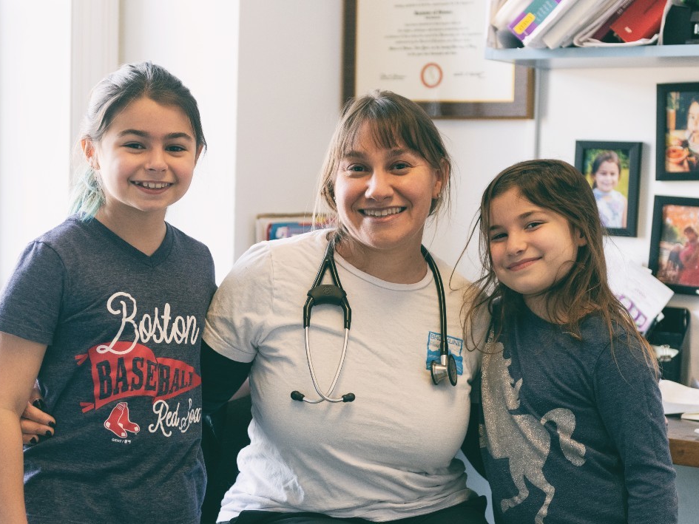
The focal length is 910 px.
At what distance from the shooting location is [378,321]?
1.50m

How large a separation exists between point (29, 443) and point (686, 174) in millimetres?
1560

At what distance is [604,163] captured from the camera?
7.28 feet

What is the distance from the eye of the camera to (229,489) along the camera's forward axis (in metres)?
1.63

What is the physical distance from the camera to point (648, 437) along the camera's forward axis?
1331 mm

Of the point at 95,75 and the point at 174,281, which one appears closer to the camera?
the point at 174,281

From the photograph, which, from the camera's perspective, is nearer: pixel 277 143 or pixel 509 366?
pixel 509 366

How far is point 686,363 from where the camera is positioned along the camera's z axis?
2126 millimetres

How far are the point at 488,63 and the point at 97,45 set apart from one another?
3.18ft

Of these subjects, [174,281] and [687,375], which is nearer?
[174,281]

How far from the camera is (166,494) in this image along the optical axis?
1345 mm

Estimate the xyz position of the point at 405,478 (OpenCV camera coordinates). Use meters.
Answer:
(0.09, 0.35, 1.47)

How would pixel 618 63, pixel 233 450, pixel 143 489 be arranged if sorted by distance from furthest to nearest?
pixel 618 63 > pixel 233 450 > pixel 143 489

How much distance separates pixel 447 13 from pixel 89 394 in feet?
4.94

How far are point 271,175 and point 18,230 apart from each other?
2.01 feet

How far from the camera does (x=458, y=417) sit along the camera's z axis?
1493mm

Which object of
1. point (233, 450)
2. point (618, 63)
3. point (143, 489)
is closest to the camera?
point (143, 489)

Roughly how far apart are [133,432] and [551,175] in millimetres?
756

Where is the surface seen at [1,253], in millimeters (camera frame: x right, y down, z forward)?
(-829, -21, 2190)

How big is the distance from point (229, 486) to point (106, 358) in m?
0.56

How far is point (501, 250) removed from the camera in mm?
1464

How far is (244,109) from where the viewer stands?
2.17 meters

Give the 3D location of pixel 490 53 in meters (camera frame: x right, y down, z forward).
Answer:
(0.32, -0.47, 2.06)
